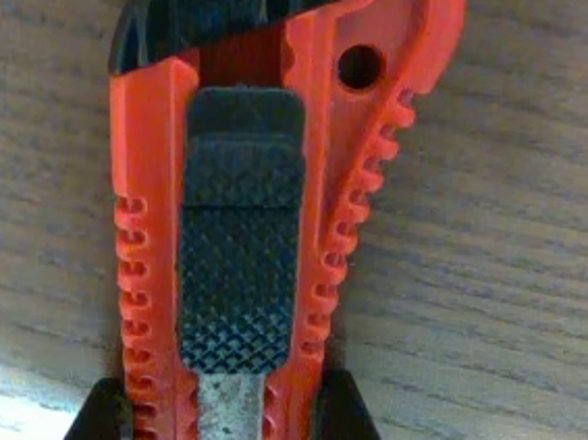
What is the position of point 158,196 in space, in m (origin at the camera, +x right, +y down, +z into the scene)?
(-0.015, -0.003, 0.075)

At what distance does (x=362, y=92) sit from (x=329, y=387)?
0.123ft

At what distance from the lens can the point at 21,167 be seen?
83 mm

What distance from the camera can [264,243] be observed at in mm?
76

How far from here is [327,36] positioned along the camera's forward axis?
0.071 metres

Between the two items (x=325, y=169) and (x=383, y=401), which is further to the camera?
(x=383, y=401)

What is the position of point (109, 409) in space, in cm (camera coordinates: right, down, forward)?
(-2.2, 2.3, 8.1)

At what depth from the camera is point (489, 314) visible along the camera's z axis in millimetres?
99

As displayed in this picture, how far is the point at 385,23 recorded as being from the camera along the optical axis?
0.073 meters

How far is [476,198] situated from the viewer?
92 millimetres

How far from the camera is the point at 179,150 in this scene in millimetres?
73

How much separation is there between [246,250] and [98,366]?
0.035 meters

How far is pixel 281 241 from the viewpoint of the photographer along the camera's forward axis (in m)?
0.076

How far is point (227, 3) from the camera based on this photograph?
69mm

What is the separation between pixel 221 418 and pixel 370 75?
4.6 centimetres

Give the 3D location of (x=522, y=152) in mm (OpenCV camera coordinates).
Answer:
(29, -9, 90)

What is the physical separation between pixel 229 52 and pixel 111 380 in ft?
0.161

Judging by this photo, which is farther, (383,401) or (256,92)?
(383,401)

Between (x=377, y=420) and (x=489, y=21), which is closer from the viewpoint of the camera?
(x=489, y=21)
